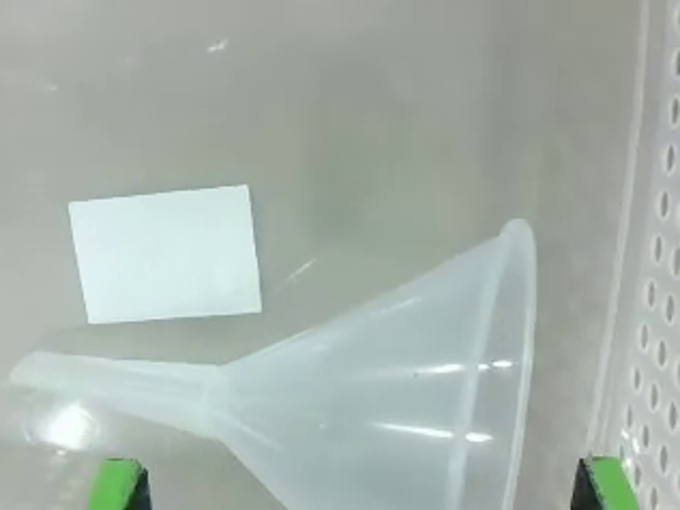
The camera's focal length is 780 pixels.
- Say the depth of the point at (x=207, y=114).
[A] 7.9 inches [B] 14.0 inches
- [A]
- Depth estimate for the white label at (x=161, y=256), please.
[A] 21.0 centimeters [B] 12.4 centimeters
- [A]
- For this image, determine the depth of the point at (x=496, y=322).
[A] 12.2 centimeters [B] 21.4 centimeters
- [B]
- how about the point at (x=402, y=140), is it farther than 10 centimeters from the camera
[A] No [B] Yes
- [B]
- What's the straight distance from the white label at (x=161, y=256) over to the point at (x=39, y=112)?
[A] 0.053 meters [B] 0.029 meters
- [A]
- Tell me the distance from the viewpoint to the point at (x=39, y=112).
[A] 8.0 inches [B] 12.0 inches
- [A]
